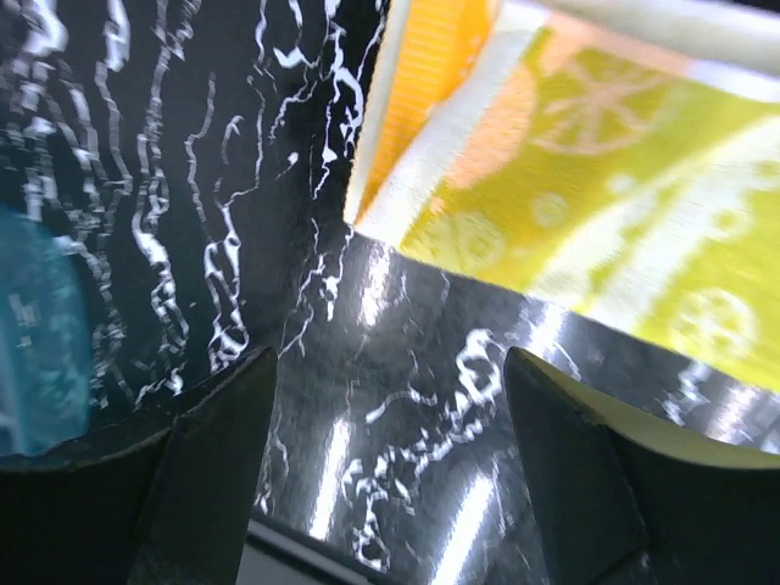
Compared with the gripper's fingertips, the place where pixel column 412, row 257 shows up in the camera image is higher.
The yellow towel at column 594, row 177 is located 10.0 cm from the end effector's fingertips.
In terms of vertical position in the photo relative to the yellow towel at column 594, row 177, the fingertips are further down.
